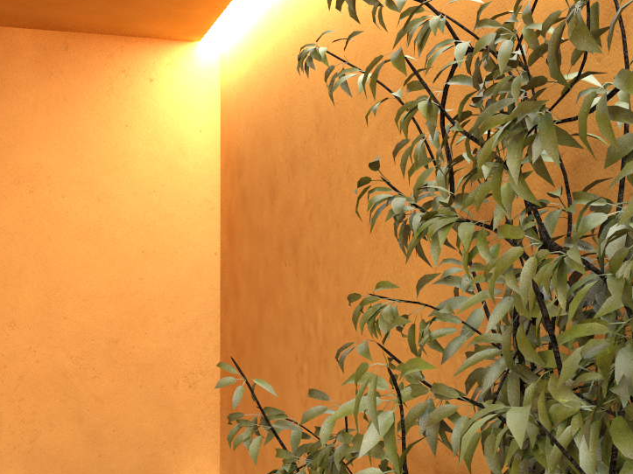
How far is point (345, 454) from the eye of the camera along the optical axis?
1.45m

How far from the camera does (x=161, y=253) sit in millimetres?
4499

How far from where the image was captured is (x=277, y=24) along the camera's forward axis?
11.4 feet

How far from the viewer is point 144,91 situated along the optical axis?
447cm

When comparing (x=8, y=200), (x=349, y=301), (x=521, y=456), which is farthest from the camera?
(x=8, y=200)

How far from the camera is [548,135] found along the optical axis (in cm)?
103

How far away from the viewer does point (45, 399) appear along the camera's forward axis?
4.29 m

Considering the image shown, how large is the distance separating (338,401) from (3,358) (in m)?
2.33

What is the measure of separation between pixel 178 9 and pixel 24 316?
6.14 feet

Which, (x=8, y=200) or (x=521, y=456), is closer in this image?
(x=521, y=456)

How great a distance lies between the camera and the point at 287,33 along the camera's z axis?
3331 millimetres

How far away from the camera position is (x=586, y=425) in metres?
0.89

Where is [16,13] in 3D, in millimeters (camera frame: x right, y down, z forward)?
(-1549, -1154, 3960)

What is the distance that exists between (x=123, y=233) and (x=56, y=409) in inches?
41.7

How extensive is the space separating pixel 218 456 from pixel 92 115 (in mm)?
2135

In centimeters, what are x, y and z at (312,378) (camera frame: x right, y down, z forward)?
(-1, 55, 301)

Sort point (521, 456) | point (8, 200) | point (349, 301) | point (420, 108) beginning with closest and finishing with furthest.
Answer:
1. point (521, 456)
2. point (420, 108)
3. point (349, 301)
4. point (8, 200)

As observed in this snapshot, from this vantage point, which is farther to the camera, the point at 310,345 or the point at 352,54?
the point at 310,345

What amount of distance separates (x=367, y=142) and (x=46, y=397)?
2726 millimetres

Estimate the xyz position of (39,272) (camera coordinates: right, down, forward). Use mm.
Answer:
(-1545, 198, 4276)

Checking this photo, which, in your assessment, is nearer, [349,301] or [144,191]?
[349,301]

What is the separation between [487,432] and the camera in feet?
4.23

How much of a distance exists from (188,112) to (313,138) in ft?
5.75
